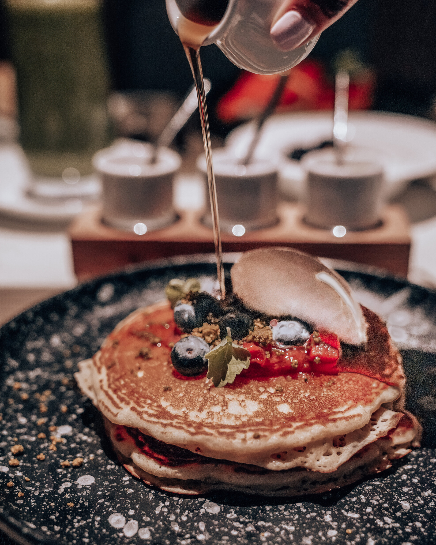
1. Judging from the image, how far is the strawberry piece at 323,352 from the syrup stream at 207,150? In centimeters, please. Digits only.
10.4
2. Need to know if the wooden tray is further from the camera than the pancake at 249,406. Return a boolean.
True
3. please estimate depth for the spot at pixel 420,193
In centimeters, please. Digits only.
63.6
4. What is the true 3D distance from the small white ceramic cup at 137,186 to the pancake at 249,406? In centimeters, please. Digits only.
18.5
